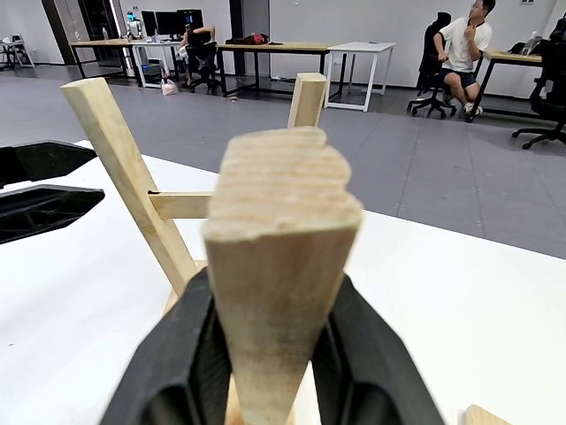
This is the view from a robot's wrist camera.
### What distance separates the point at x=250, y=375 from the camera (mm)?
The point at x=250, y=375 sits about 77 millimetres away.

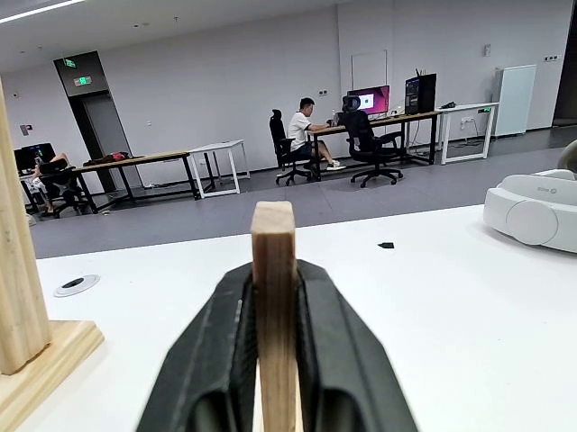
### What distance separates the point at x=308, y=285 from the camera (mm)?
The point at x=308, y=285 sits about 75 millimetres away.

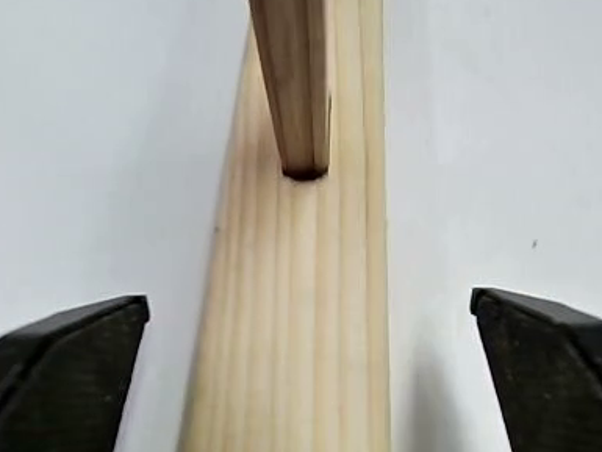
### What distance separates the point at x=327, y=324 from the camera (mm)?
The point at x=327, y=324 sits about 92 millimetres away.

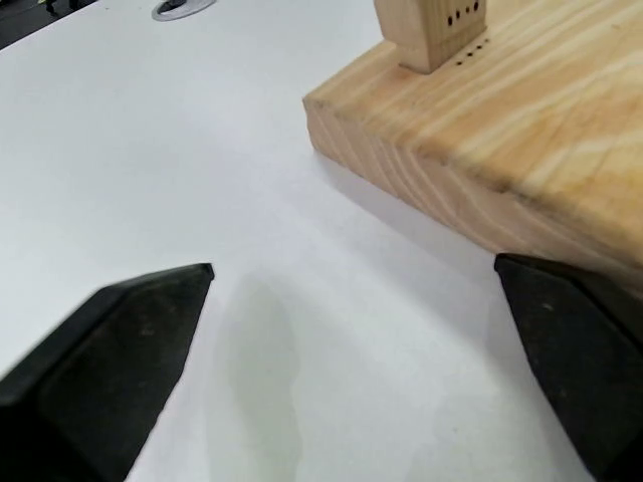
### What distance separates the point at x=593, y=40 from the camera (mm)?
The point at x=593, y=40 sits about 107 millimetres away.

